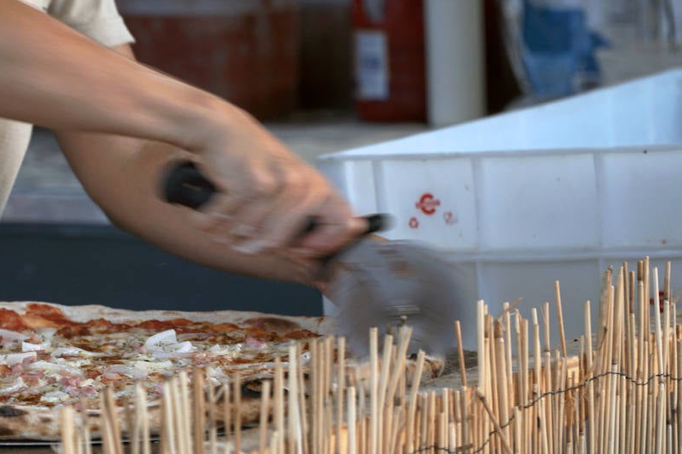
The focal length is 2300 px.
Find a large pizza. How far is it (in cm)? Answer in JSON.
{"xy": [7, 368], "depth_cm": 151.8}
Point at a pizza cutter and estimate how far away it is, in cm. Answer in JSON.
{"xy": [367, 277], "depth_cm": 140.2}
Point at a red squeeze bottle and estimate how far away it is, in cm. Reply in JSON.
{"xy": [393, 30], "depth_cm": 277.8}
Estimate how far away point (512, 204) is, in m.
1.605
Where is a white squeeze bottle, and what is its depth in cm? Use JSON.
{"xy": [452, 27], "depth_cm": 270.9}
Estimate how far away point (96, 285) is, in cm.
234.6
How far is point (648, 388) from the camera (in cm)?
139.9
